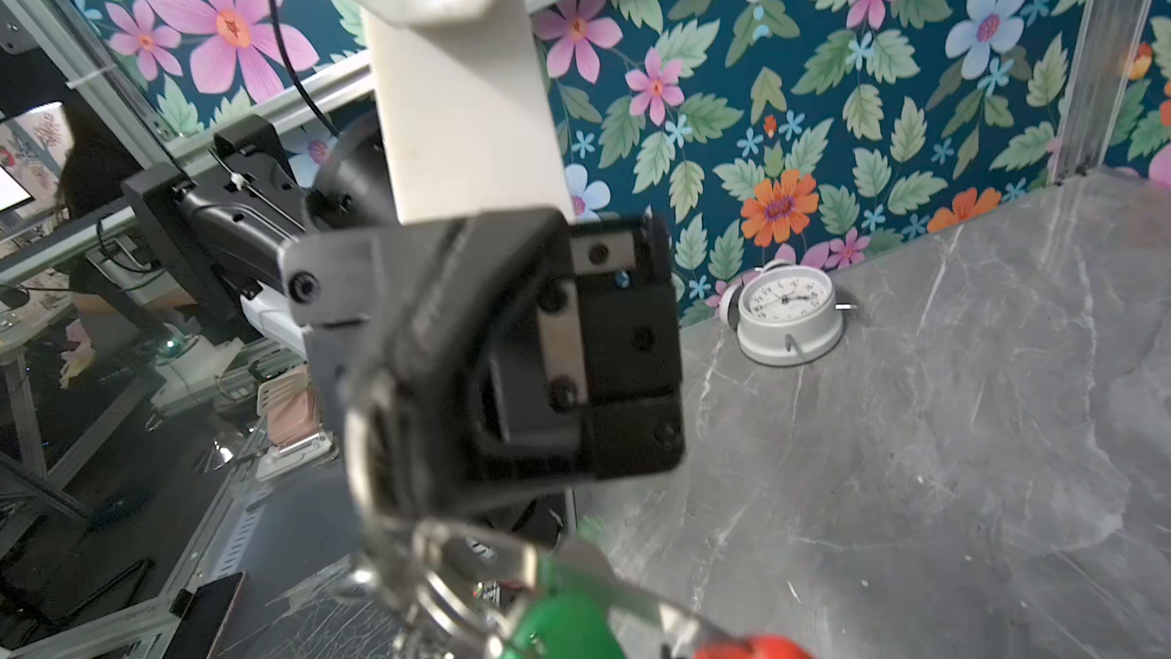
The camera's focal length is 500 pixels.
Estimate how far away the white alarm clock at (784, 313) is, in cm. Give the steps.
Physical size ≈ 12.2 cm
Endpoints: (760, 272), (811, 360)
Size in pixels = √((811 - 760)² + (360 - 272)²) = 102 px
Distance from the camera = focal length × physical size / size in pixels = 500 × 12.2 / 102 = 59.8 cm
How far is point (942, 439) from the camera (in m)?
0.436
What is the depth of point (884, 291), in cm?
59.1
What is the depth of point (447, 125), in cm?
12.1
